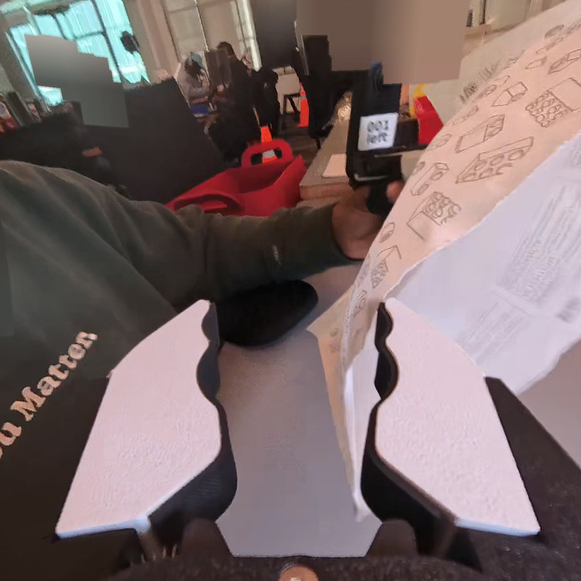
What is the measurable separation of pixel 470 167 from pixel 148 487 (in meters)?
0.144

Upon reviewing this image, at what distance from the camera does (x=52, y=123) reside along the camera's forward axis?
171.6 centimetres

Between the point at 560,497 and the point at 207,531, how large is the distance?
6.0 cm

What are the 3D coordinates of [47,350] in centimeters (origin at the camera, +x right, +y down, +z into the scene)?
(-18.5, 4.8, 28.7)

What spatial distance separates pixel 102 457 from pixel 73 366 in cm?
26.5

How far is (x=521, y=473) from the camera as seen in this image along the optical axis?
6.5cm

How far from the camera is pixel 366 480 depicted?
0.073 meters

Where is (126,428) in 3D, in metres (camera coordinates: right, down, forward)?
(-0.034, 0.029, 0.076)

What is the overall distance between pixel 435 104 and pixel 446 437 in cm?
36.6

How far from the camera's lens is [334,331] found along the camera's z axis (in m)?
0.195

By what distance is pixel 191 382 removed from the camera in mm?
88

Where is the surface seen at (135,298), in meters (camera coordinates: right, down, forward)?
(-0.158, 0.012, 0.389)

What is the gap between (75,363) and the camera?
298 millimetres

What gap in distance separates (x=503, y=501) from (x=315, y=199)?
87.2 centimetres

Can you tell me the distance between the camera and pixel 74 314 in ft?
1.053

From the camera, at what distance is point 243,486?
11.58 inches

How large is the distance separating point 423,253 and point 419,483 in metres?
0.089

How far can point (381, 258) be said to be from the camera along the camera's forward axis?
14.8 cm
